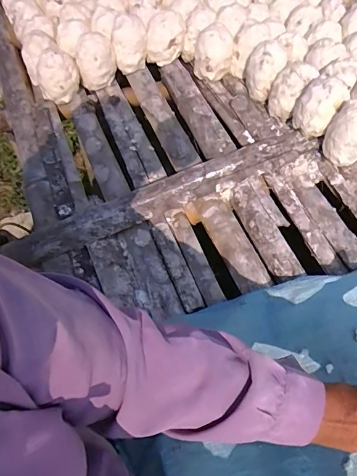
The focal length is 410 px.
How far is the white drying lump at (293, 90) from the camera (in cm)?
80.4
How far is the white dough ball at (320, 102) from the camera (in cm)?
75.1
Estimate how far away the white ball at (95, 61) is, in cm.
87.3
